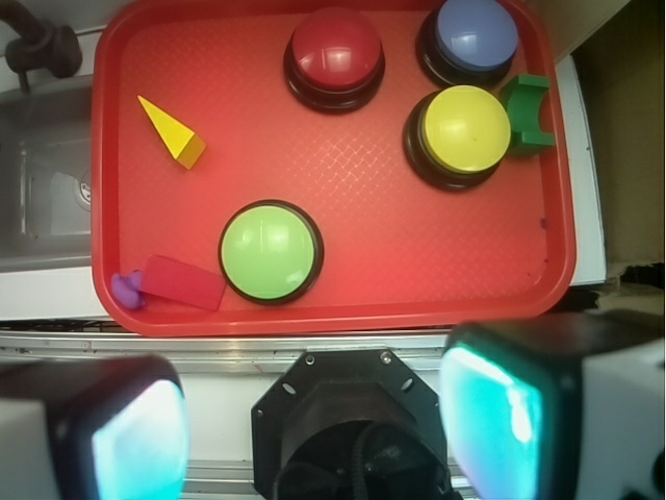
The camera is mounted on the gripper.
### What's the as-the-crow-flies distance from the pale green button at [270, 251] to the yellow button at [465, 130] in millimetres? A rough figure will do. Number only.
177

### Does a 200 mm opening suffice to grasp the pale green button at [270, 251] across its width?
Yes.

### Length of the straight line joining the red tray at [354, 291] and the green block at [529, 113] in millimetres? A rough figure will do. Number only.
211

